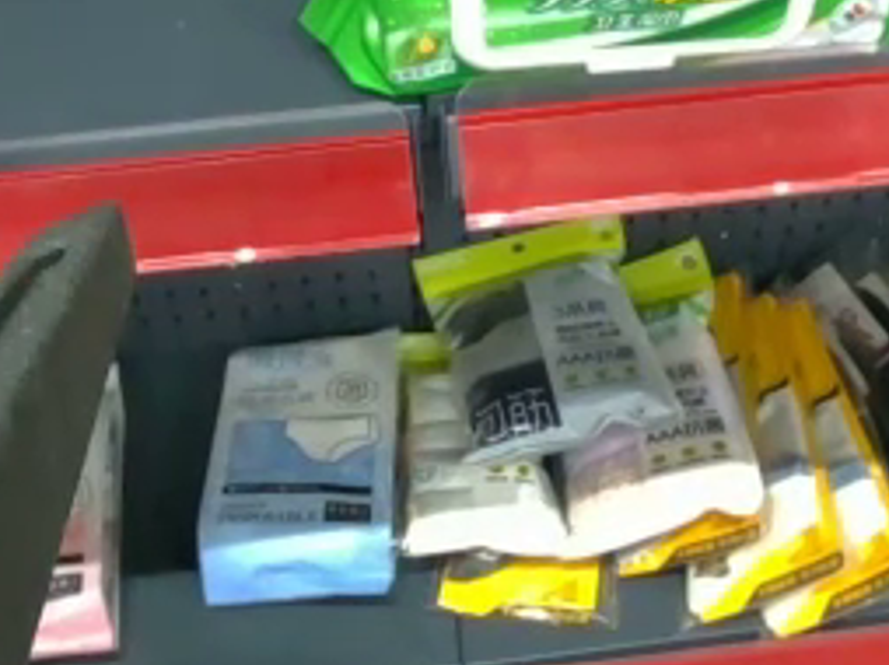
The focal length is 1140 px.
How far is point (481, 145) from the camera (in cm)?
40.0
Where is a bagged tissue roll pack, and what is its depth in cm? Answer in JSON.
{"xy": [295, 498], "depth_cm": 75.8}
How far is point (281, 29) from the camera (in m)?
0.433
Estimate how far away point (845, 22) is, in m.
0.394
